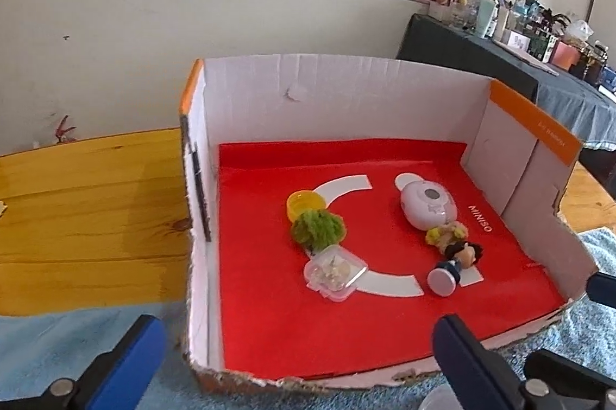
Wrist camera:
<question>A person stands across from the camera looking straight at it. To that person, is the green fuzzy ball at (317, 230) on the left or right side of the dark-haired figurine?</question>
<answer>right</answer>
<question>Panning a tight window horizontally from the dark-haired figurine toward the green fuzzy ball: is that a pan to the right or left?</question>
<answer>left</answer>
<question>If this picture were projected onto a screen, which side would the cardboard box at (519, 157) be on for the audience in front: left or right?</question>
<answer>right</answer>
